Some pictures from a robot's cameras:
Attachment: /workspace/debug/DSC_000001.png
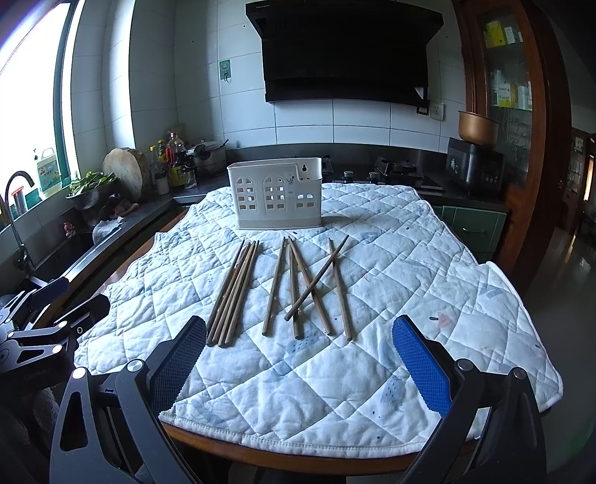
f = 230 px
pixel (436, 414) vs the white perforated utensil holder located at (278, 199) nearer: pixel (436, 414)
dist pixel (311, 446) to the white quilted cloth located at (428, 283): 28.7 cm
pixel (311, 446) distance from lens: 14.7 cm
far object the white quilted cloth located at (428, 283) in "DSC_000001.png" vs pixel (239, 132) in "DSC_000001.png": pixel (239, 132) in "DSC_000001.png"
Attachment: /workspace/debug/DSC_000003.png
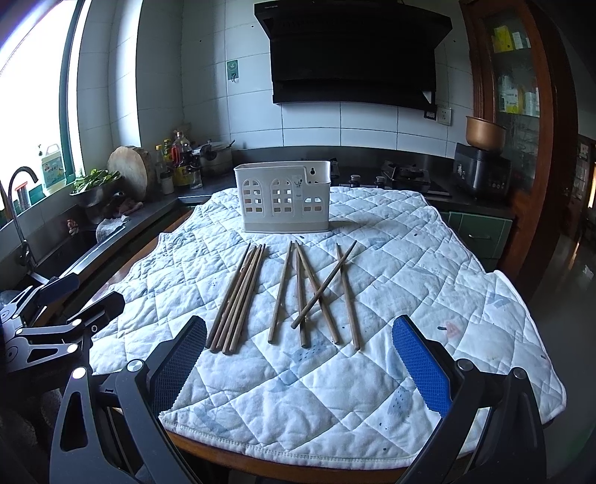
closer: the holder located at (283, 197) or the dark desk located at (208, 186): the holder
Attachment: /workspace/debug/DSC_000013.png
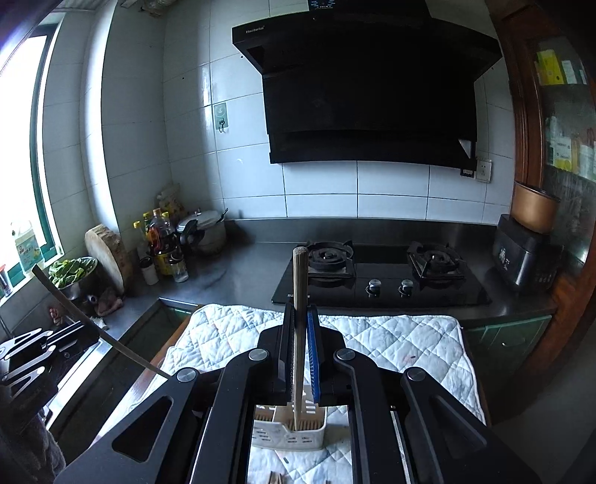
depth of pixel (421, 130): 70.2 cm
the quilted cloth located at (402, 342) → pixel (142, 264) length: 96.1 cm
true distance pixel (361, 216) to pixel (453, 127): 58.6 cm
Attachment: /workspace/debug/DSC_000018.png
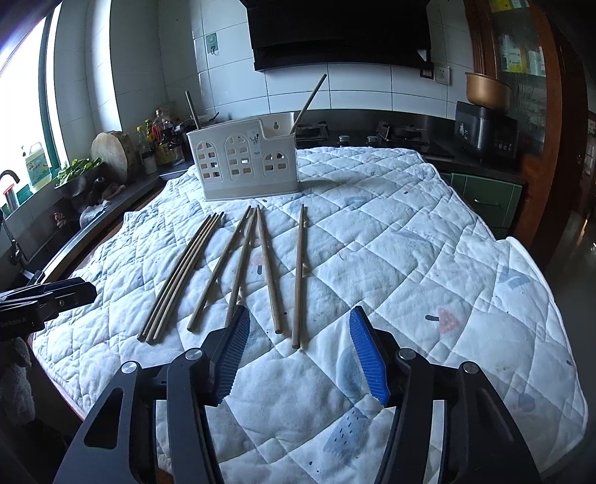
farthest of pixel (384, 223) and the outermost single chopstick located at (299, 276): pixel (384, 223)
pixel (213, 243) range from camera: 30.0 cm
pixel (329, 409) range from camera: 12.9 cm
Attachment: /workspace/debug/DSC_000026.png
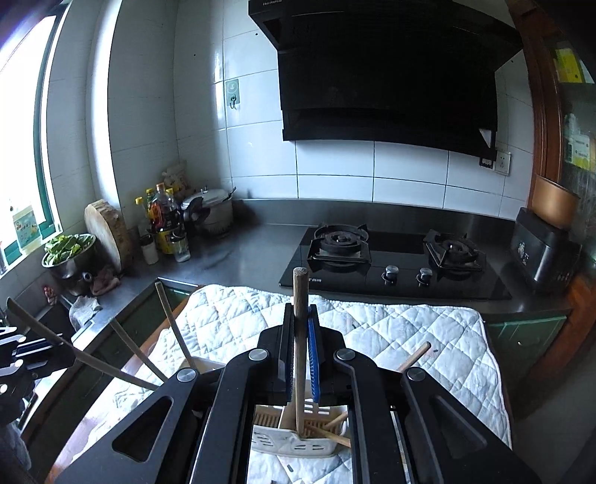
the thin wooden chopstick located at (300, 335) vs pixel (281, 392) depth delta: 4.8 cm
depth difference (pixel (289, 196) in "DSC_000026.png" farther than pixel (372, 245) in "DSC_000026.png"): 19.6 cm
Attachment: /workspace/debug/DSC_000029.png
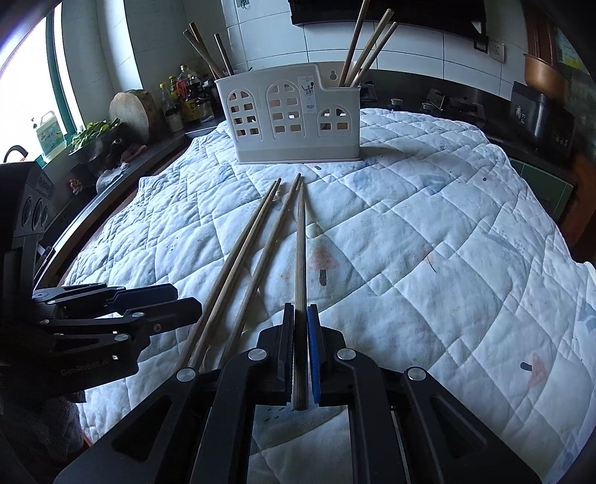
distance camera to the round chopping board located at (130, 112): 61.4 cm
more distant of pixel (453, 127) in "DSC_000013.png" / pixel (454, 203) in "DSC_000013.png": pixel (454, 203) in "DSC_000013.png"
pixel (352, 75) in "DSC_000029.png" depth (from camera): 20.8 cm
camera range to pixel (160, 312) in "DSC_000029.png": 11.9 cm
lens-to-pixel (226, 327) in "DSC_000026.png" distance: 47.2 cm
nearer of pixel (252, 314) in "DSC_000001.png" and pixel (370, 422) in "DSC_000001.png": pixel (370, 422) in "DSC_000001.png"
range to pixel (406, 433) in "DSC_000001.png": 14.2 cm
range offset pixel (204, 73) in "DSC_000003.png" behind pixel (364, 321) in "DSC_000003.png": 73.6 cm
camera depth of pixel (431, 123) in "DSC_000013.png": 67.5 cm
